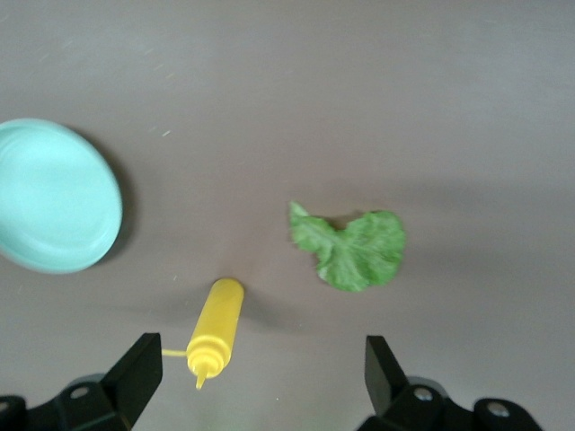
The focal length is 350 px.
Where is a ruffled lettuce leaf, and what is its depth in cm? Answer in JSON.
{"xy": [357, 250], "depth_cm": 46.3}
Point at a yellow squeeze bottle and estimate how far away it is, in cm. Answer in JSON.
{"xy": [218, 328], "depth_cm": 39.1}
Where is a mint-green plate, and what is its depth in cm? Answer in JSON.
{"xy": [54, 196], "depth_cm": 46.3}
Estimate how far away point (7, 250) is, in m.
0.469
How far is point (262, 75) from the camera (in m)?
0.411
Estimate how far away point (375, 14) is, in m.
0.388
